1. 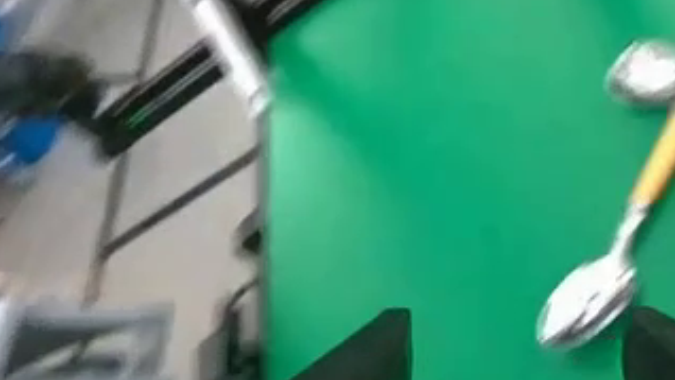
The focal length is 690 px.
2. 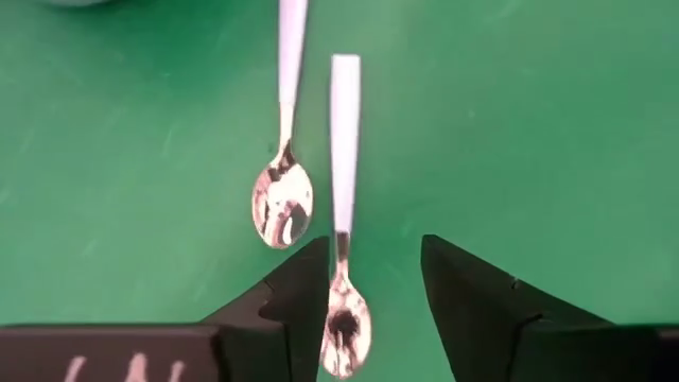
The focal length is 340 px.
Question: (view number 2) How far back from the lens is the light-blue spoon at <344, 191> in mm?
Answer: Approximately 174mm.

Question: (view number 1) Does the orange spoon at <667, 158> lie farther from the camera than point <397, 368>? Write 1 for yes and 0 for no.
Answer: 1

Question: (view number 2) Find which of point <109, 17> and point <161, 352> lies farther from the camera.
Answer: Point <109, 17>.

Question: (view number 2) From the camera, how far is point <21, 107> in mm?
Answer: Estimated at 162mm.

